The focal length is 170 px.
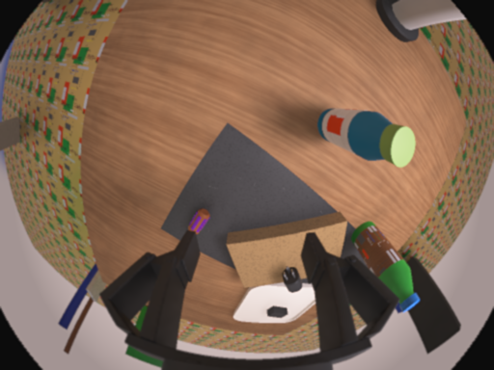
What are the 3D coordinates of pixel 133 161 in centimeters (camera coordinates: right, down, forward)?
(-16.8, -3.5, 21.4)

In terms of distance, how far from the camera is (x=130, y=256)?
0.306 meters

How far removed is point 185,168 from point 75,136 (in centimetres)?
134.0

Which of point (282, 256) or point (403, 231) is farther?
point (403, 231)

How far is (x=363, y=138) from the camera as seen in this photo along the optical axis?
0.110 meters

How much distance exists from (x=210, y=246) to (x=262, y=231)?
0.318 feet

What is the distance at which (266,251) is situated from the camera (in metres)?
0.243

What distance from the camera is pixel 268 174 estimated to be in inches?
8.73

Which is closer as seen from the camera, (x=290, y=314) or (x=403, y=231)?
(x=403, y=231)

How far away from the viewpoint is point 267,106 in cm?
18.7

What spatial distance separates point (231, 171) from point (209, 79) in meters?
0.120

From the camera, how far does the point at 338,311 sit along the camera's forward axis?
0.052 meters

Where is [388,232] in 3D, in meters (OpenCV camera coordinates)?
(0.311, 0.105, 0.277)

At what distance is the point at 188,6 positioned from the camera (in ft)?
0.406

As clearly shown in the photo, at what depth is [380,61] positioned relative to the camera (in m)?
0.147

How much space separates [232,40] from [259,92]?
2.96 inches

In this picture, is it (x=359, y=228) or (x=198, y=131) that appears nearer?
(x=198, y=131)

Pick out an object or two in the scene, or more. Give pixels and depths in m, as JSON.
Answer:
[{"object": "screwdriver", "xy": [198, 220], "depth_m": 0.230}, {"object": "block", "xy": [277, 311], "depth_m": 0.356}, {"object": "box", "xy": [282, 248], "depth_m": 0.240}, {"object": "bottle", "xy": [368, 135], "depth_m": 0.105}, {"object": "charger", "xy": [292, 280], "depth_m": 0.235}]
